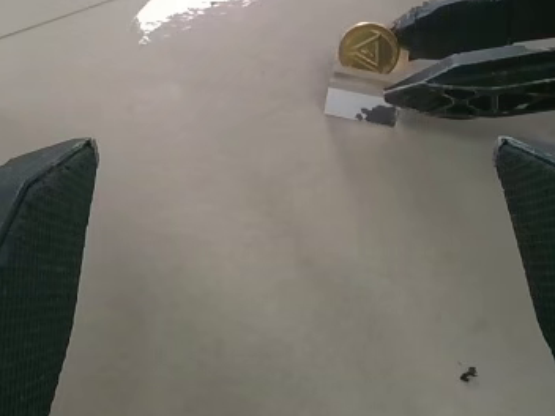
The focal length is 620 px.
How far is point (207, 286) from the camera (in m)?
0.20
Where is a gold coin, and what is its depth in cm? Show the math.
Pixel: (368, 49)
Edges: (340, 40), (399, 53)
Size in the image = √((399 - 340)² + (53 - 40)²) = 60 px
True size ≈ 2.6 cm
Distance = focal length × true size / size in the image = 620 × 2.6 / 60 = 26.9 cm
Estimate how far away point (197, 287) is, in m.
0.20
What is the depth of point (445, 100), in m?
0.23
